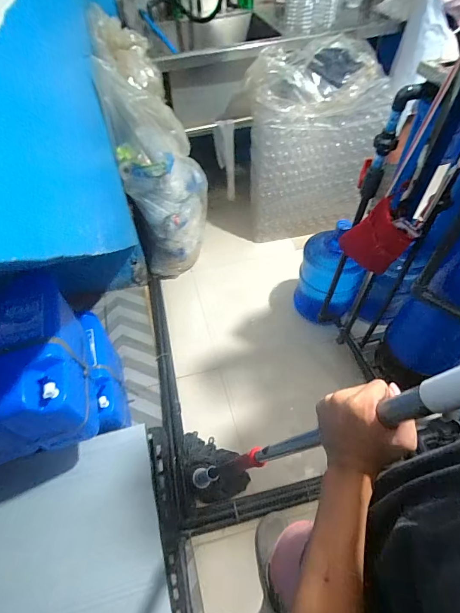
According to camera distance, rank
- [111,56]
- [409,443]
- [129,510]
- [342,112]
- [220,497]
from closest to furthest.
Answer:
[409,443] < [129,510] < [220,497] < [111,56] < [342,112]

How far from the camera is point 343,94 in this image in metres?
1.435

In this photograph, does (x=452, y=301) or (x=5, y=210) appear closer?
(x=452, y=301)

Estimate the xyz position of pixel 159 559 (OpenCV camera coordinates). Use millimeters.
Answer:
(-185, 666, 894)

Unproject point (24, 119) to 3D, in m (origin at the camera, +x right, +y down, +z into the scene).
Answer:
(-0.716, -0.650, 1.175)

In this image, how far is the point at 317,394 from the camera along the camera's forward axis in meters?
1.377

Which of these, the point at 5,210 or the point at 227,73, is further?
the point at 227,73

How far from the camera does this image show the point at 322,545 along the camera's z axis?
0.981ft

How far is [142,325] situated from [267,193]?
89.4 cm

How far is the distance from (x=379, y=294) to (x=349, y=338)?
0.218m

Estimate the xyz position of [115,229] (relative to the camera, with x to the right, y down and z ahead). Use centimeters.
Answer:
(-50.5, -34.2, 150.2)

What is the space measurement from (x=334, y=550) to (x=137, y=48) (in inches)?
63.82

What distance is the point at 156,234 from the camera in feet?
5.068

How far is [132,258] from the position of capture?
5.279ft

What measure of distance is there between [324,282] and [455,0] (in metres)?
1.102

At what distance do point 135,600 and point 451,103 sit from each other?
142.2 centimetres

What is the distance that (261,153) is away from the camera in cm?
157.8

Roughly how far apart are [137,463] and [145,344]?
1.968 feet

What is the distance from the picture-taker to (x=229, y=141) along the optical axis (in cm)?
175.6

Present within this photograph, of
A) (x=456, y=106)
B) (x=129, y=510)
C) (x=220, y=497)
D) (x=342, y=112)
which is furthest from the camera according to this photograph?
(x=342, y=112)

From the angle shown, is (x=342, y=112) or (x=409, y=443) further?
(x=342, y=112)

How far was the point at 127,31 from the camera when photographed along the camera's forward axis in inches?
51.69

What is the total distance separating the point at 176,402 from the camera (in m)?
1.350
